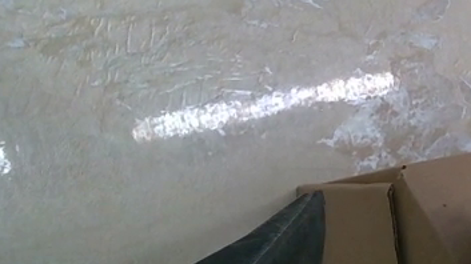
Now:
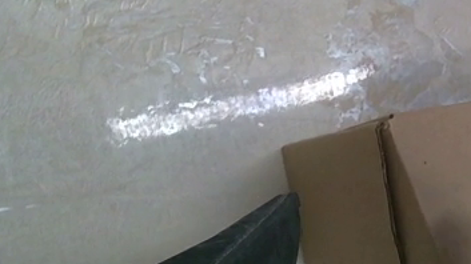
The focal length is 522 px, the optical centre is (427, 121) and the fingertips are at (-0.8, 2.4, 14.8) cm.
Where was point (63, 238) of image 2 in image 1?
out of view
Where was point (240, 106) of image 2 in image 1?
[258, 156]
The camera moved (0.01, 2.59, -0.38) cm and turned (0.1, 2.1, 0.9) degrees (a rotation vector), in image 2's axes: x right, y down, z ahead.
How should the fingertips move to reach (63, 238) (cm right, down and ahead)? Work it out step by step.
Match in image 1: out of view, so can't triangulate
Depth by eye ≈ 20.2 cm
Right of the camera ≈ -14.3 cm
Down from the camera ≈ 4.6 cm
From the fingertips = (right, down, depth) - fingertips = (-14.3, 4.6, 20.2) - (-0.8, 2.4, 14.8) = (-13.5, 2.2, 5.4) cm
Between the fingers? no
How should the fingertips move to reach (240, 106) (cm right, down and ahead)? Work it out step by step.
Match in image 1: (258, 156)
Lens distortion: small
Corrected for the turn = (258, 156) rotated by (-0.1, -2.1, -0.9) degrees = (237, 160)
Parallax in y = 160 - 106 = 54 px
Pixels from centre = 160 - 121 = 39 px
Depth = (focal length · move down - pixels from centre · move ahead) / parallax = (522 · 2.59 - 39 · (-0.38)) / 54 = (1351.98 - (-14.82)) / 54 = 1366.8 / 54 = 25.3 cm
Right of the camera = (x - centre x) · depth / focal length = (240 - 427) · 25.3 / 522 = -9.1 cm
Down from the camera = (y - centre y) · depth / focal length = (106 - 121) · 25.3 / 522 = -0.7 cm
From the fingertips = (right, down, depth) - fingertips = (-9.1, -0.7, 25.3) - (-0.8, 2.4, 14.8) = (-8.3, -3.1, 10.5) cm
Between the fingers? no
